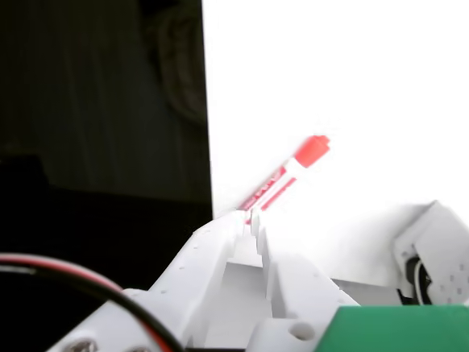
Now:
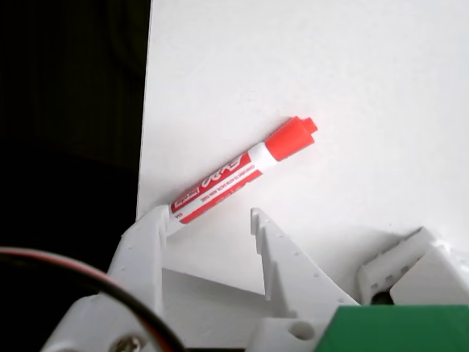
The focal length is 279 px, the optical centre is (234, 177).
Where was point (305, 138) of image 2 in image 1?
[321, 149]
